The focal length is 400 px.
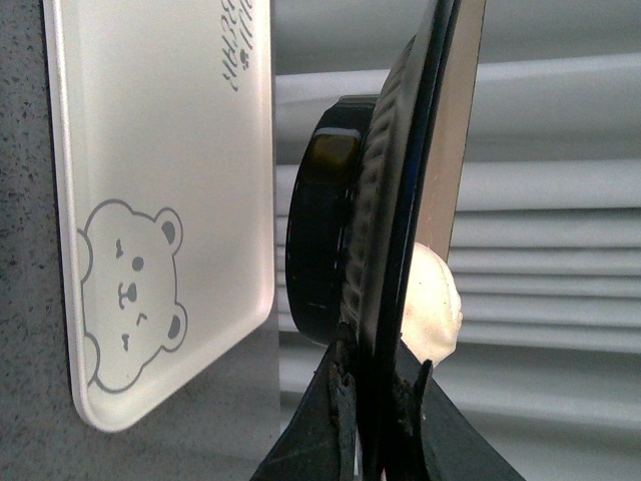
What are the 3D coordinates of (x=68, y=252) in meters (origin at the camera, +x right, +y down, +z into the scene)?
(-0.124, 0.003, 0.194)

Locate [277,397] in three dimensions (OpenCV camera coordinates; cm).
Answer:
(-5.8, 20.6, 54.0)

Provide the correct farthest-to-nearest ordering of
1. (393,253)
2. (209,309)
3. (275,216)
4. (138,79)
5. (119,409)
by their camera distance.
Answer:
(275,216), (209,309), (138,79), (119,409), (393,253)

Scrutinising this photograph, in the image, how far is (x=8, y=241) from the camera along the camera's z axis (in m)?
0.171

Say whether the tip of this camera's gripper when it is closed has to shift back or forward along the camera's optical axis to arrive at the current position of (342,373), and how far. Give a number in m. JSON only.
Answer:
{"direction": "back", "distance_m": 0.024}

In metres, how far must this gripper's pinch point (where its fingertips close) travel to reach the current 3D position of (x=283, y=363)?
0.466

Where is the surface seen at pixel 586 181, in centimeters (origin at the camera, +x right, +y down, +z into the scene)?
(27.7, -6.6, 41.2)

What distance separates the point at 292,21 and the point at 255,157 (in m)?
0.180

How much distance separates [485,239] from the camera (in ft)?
1.421

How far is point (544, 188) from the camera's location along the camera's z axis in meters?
0.419

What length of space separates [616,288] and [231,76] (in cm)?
45.5

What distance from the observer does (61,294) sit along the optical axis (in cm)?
19.7

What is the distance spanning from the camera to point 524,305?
1.448 ft

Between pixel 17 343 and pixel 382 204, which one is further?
pixel 17 343

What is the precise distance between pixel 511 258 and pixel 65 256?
16.11 inches

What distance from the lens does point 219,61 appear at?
0.366 metres

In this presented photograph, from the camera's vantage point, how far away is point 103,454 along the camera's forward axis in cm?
22.6

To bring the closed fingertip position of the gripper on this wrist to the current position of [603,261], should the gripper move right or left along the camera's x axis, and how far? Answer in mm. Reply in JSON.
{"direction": "right", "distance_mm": 289}

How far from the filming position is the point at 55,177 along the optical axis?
0.193 meters

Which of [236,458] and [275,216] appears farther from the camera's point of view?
[275,216]

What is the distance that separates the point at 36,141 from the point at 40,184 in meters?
0.020

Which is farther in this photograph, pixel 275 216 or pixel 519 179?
pixel 275 216

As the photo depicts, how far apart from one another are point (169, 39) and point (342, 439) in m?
0.307

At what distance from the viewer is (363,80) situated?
1.474 feet

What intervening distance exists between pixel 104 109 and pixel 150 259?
0.307 ft

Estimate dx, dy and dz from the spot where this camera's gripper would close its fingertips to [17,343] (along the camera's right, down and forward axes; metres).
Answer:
(-0.143, 0.021, 0.075)

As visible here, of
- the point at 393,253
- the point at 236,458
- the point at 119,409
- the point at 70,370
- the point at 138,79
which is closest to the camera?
the point at 393,253
